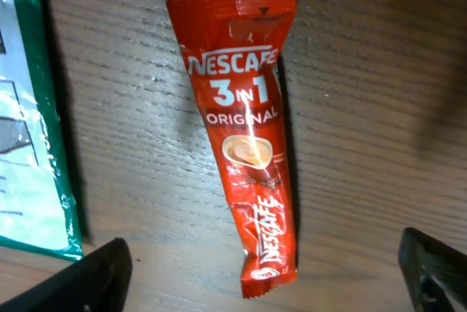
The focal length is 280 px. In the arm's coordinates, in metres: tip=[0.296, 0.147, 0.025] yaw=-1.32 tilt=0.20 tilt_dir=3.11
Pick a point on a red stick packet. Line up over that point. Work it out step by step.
Red stick packet: at (230, 31)
Going straight down, the gripper lands at: (261, 202)
Error right in the picture ≈ -0.009 m
Error up in the picture ≈ 0.067 m
Picture right, in the arm's axes = (cos(yaw), sin(yaw)) = (cos(-1.32), sin(-1.32)) = (0.248, -0.969)
Picture up, in the arm's axes = (-sin(yaw), cos(yaw)) = (0.969, 0.248)
Move = error right × picture right + error up × picture up = -0.009 × (0.248, -0.969) + 0.067 × (0.969, 0.248) = (0.063, 0.025) m
Target = tip + move = (0.296, 0.147) + (0.063, 0.025) = (0.359, 0.172) m
Distance to move = √(0.063² + 0.025²) = 0.068 m
Lined up before the move (within 0.02 m)? 0.068 ≥ 0.02, so no
